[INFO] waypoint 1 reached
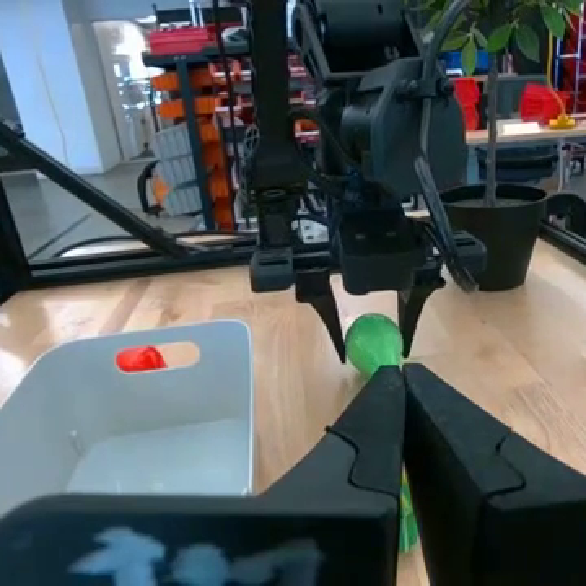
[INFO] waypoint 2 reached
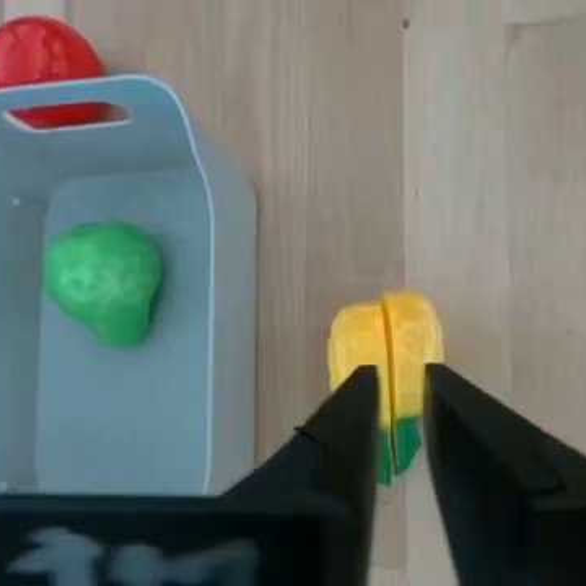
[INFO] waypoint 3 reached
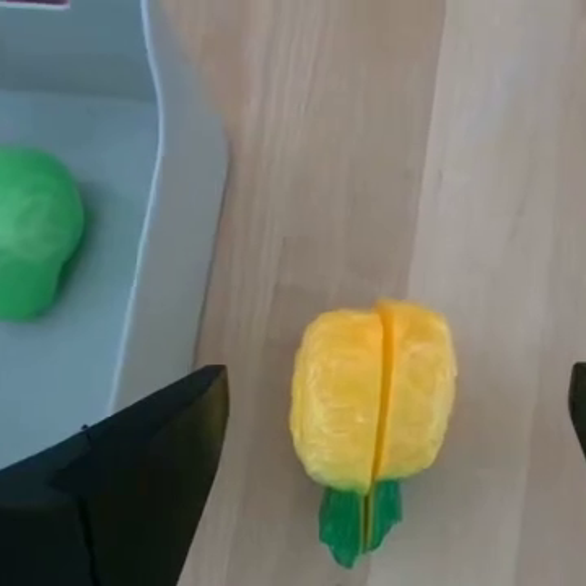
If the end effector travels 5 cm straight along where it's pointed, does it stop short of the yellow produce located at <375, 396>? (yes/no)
no

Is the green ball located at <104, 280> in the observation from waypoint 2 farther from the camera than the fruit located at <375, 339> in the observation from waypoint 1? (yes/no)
no

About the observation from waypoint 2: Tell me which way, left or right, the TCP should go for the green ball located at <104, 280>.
left

